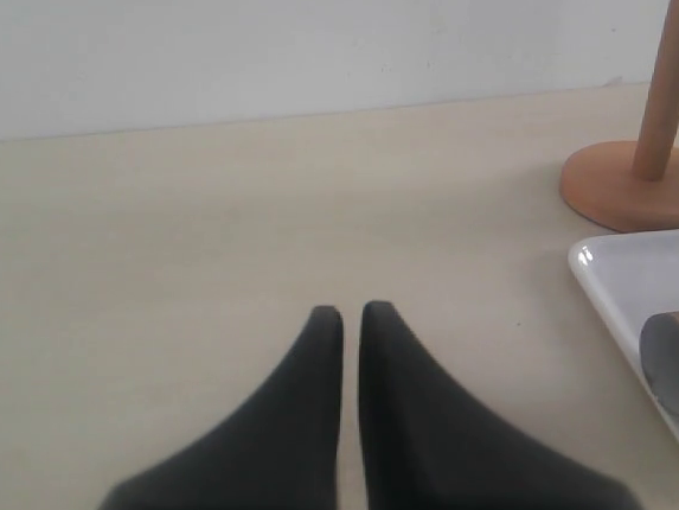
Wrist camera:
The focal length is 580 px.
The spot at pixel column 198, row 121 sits 67cm from the camera.
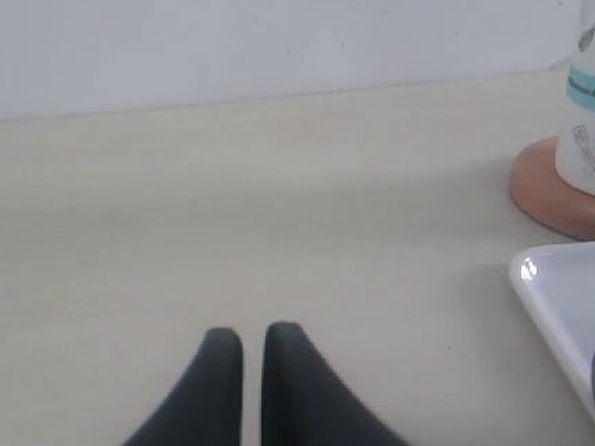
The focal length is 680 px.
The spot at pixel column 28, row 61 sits 63cm from the camera.
